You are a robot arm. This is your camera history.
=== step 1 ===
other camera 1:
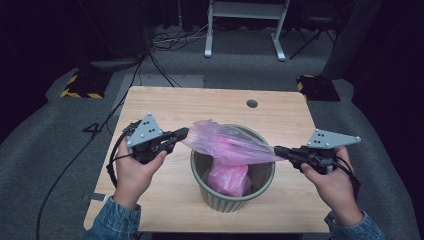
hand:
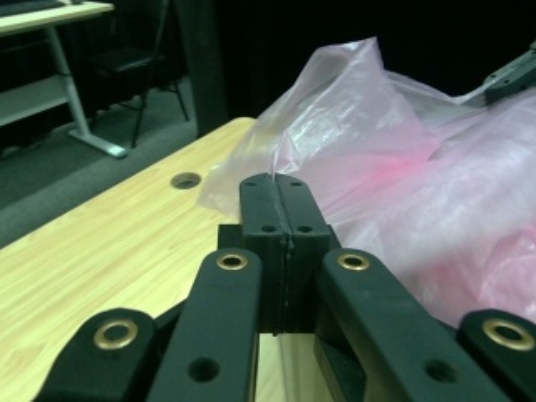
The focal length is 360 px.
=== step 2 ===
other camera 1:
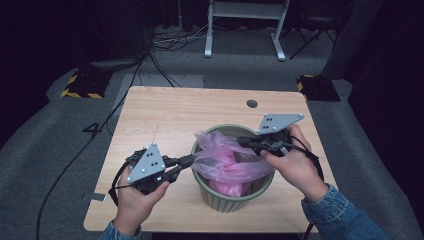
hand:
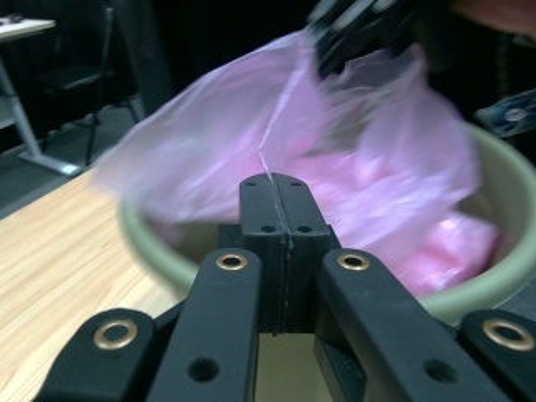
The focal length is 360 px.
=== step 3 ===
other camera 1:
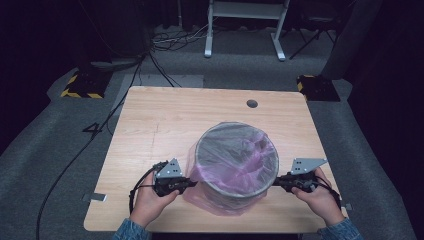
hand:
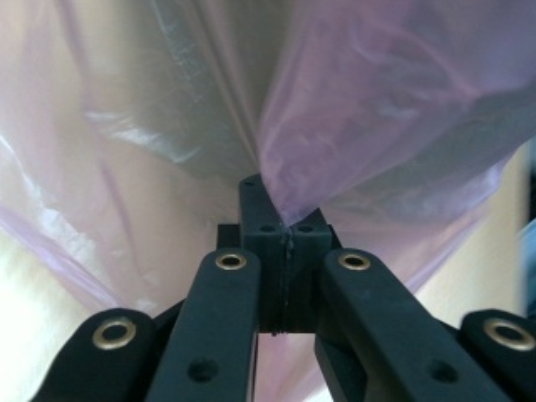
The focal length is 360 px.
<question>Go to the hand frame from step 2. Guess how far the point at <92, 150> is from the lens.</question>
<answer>6.6 feet</answer>
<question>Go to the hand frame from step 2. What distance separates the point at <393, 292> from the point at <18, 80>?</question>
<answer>7.8 feet</answer>
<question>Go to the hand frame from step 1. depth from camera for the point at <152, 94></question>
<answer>8.5 feet</answer>
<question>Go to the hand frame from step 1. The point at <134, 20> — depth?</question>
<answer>6.8 feet</answer>
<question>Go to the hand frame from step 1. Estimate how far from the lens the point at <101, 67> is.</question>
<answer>6.0 feet</answer>
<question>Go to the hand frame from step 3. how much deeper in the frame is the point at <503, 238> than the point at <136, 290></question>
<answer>0.2 feet</answer>
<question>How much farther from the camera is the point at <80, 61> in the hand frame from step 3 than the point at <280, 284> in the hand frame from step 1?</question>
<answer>0.2 feet</answer>
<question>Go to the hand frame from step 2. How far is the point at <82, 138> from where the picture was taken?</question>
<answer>7.1 feet</answer>
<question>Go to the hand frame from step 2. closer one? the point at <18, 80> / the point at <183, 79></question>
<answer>The point at <183, 79></answer>
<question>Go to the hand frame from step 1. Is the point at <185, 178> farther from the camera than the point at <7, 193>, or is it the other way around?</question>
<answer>The point at <7, 193></answer>
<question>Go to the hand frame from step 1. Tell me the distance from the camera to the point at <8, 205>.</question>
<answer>5.2 feet</answer>
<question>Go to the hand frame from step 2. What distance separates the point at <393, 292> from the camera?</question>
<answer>0.2 feet</answer>
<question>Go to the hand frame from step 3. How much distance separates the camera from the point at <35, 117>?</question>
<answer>0.5 feet</answer>
